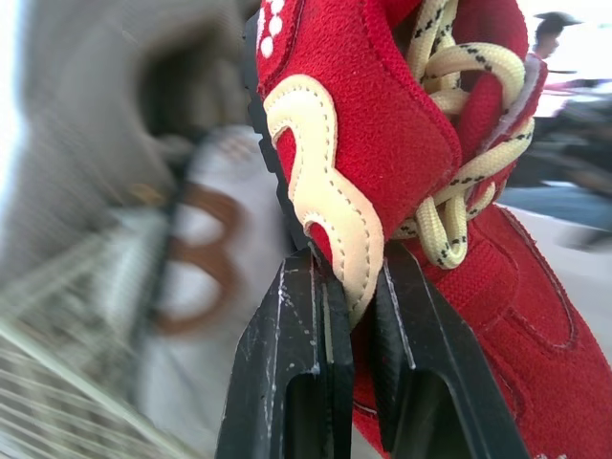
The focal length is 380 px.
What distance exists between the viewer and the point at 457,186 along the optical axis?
81 millimetres

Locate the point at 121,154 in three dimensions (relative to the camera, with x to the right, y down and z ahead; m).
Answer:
(-0.085, -0.033, 0.171)

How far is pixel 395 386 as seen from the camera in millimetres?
62

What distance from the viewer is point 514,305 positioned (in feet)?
0.31

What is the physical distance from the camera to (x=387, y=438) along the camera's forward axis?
67mm

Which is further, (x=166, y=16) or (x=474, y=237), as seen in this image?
(x=166, y=16)

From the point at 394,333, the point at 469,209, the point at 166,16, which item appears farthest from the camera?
the point at 166,16

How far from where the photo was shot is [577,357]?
0.320 ft

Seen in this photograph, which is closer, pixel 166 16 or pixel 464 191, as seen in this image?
pixel 464 191

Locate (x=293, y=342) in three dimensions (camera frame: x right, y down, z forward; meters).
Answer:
(-0.003, 0.019, 0.061)

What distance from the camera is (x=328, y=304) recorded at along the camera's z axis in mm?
67

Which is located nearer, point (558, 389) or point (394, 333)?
point (394, 333)

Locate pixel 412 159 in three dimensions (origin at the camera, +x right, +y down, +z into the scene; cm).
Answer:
(2.0, -1.3, 7.2)

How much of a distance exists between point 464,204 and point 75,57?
0.17 metres

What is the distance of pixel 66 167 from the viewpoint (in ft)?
0.56

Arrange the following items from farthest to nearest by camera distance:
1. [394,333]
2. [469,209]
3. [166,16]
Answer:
[166,16], [469,209], [394,333]

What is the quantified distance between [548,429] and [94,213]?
0.19m

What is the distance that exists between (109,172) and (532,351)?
0.18 metres

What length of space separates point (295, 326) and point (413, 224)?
0.04 metres

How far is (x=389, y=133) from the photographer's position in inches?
2.81

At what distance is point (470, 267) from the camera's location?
3.57 inches

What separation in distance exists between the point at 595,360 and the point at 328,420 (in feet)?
0.28

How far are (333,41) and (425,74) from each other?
0.073 ft
